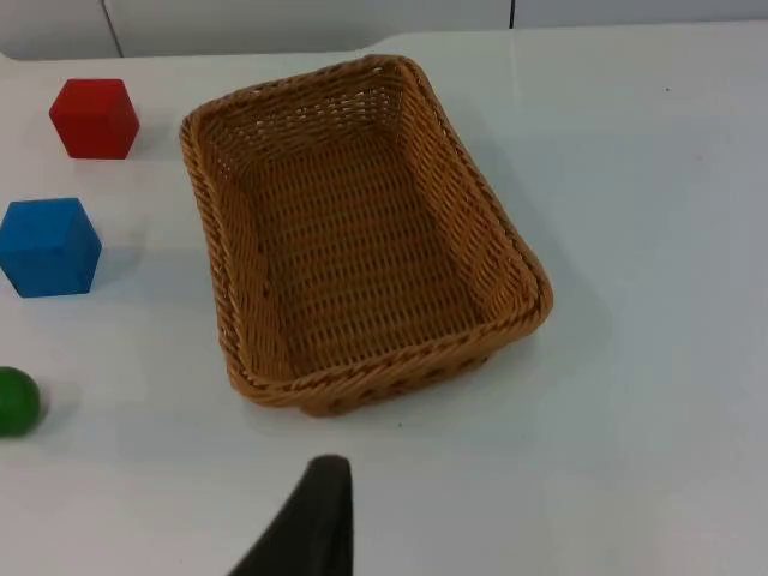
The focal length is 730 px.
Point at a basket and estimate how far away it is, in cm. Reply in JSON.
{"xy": [396, 360], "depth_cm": 40.3}
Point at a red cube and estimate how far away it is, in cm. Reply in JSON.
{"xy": [94, 118], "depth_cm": 59.3}
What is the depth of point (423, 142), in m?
0.56
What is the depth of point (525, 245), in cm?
45.2
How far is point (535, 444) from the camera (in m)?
0.44
